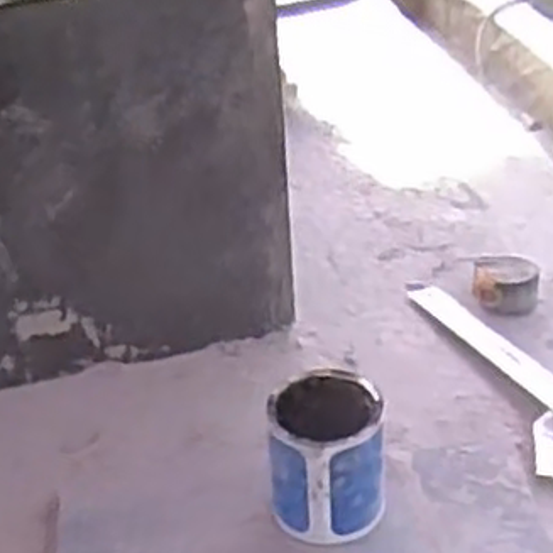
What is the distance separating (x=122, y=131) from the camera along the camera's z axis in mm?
1119

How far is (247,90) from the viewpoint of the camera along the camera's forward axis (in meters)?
1.122

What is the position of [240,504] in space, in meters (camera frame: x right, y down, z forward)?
(-0.033, 0.215, 1.065)

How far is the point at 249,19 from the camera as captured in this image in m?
1.088

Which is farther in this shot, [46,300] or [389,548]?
[46,300]

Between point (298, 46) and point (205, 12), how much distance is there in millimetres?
924

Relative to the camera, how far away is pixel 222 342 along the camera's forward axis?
50.44 inches

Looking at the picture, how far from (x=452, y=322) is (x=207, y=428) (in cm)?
30.3

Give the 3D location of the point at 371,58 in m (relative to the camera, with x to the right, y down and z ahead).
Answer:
(0.153, -0.350, 1.937)

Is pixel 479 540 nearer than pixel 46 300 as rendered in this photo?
Yes

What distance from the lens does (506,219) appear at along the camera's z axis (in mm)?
1463

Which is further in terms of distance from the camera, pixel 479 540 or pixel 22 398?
pixel 22 398

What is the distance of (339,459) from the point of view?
948 mm

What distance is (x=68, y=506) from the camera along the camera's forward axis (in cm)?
106.6

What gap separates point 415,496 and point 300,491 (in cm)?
12.5

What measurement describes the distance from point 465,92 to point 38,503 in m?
1.026

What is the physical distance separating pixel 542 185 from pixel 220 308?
511 millimetres

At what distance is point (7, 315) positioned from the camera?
46.34 inches

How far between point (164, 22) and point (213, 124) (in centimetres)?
10.9

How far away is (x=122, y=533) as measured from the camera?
3.376 ft

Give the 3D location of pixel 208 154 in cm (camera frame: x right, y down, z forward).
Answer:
(-6.7, -11.7, 114.3)
